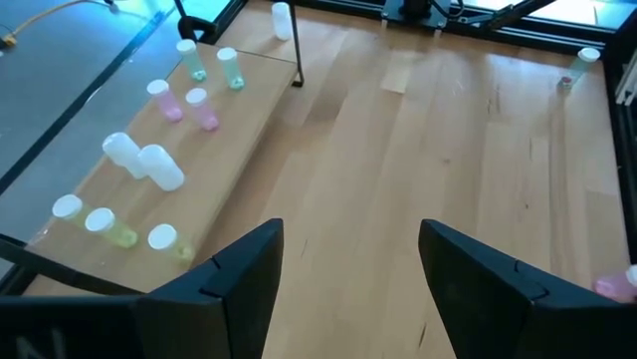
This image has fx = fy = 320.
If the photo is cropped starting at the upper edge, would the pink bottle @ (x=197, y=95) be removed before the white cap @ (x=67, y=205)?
yes
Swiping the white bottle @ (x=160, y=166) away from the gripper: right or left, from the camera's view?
left
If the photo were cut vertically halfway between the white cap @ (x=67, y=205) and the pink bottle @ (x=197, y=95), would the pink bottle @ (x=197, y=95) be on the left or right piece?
right
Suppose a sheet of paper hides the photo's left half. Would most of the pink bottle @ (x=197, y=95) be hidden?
yes
